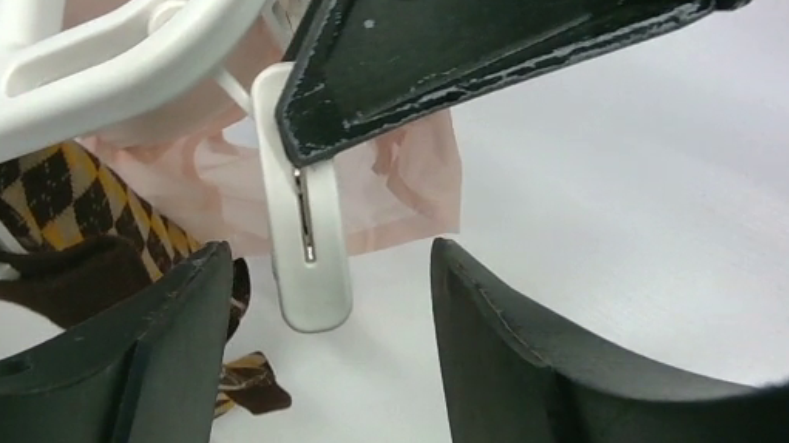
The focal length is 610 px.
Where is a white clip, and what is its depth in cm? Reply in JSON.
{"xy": [311, 270], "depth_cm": 12.0}
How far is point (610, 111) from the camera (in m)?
0.527
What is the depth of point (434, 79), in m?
0.118
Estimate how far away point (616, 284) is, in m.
0.449
